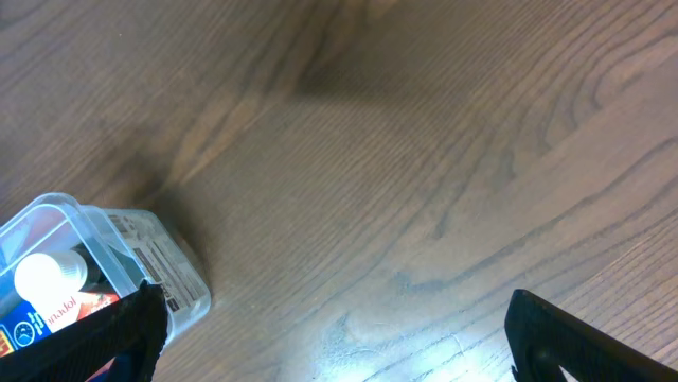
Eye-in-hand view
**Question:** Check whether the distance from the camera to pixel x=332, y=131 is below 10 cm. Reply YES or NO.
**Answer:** NO

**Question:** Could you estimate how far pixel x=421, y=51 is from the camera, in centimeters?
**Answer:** 28.8

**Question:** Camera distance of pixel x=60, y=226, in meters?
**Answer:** 0.230

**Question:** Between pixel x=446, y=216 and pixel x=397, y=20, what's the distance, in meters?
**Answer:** 0.170

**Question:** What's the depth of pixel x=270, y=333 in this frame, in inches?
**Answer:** 11.6

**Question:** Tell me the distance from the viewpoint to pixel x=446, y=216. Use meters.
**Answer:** 0.282

